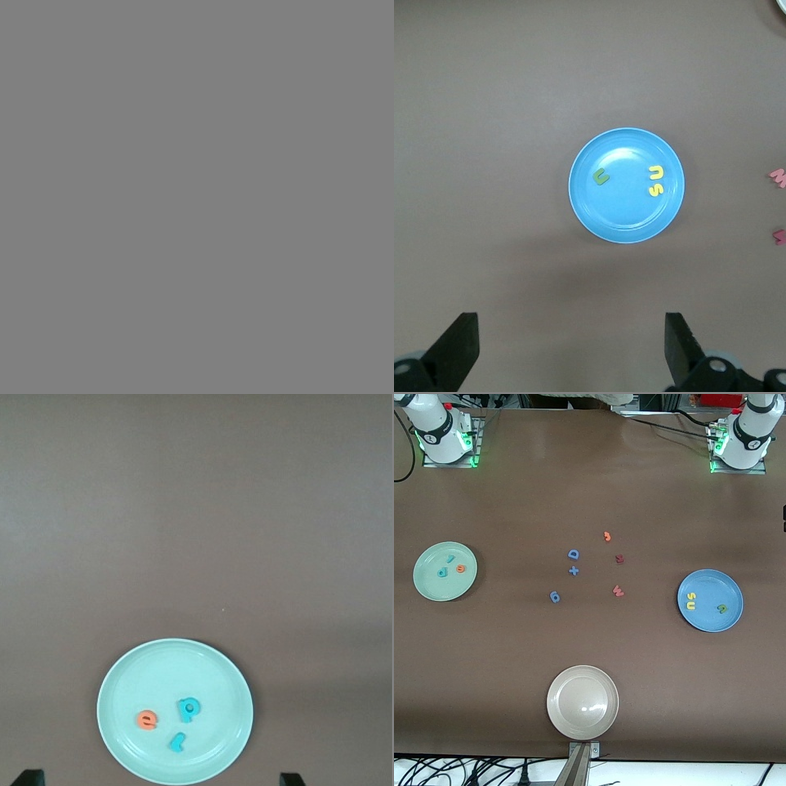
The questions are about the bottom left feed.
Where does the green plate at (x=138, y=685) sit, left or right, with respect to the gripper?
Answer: Left
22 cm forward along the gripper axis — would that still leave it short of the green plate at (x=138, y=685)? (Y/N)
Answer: Y
